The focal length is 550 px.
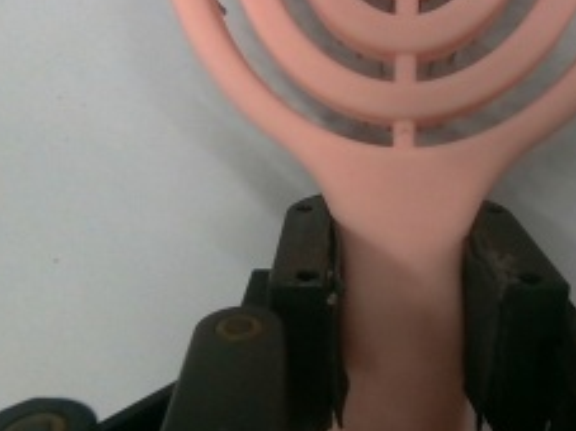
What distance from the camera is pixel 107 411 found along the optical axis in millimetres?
118

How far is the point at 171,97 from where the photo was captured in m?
0.115

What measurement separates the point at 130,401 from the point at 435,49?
92 mm

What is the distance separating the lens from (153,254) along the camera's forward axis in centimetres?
11.6

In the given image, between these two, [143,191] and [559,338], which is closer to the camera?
[559,338]

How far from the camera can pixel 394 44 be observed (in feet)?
0.222

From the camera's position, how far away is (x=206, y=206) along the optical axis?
115mm

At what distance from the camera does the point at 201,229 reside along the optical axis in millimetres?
115

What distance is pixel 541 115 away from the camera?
6.7 cm

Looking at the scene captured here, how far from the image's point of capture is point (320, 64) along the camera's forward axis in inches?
2.74

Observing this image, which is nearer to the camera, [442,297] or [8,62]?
[442,297]

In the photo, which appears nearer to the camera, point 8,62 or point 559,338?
point 559,338

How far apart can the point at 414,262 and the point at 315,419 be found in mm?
24

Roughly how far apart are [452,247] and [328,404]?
2.6cm

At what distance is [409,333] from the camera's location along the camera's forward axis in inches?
2.90

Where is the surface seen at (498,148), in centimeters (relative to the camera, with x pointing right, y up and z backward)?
(2.7, 0.9, -6.9)

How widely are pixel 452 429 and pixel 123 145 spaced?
8.3cm

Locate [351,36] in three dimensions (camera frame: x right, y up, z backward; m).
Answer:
(0.008, 0.023, -0.069)

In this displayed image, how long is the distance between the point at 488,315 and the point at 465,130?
0.086 ft

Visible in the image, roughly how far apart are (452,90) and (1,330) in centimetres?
10.4

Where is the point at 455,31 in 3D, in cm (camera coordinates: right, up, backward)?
(2.1, 2.3, -6.6)
